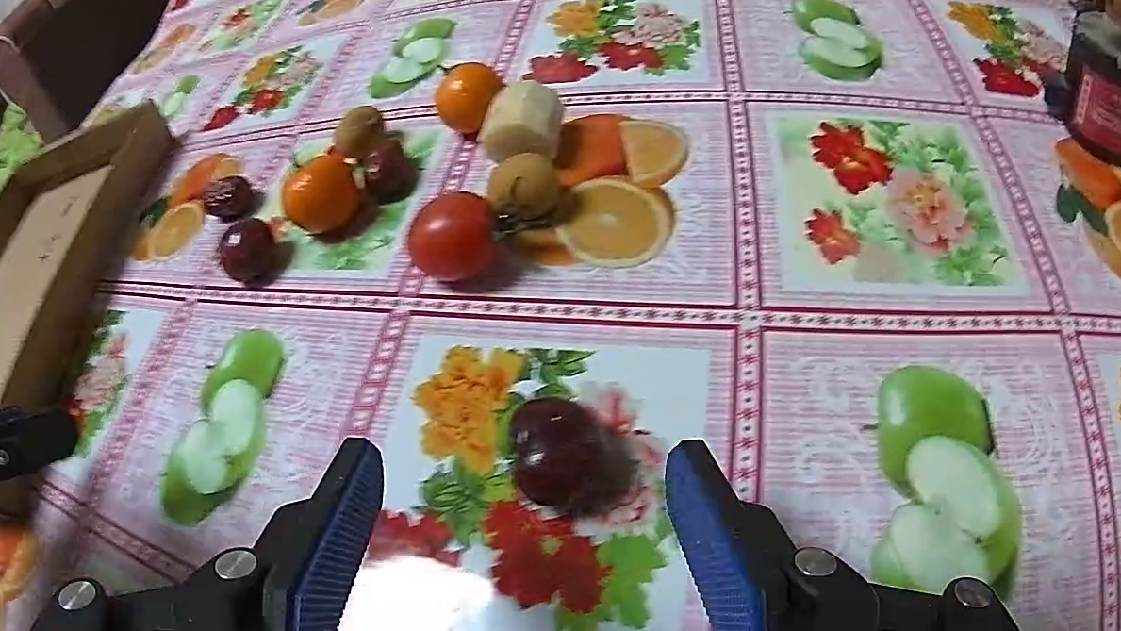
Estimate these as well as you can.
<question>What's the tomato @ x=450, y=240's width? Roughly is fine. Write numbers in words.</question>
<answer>Three centimetres.</answer>
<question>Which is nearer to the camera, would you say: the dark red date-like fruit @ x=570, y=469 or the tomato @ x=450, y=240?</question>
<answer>The dark red date-like fruit.</answer>
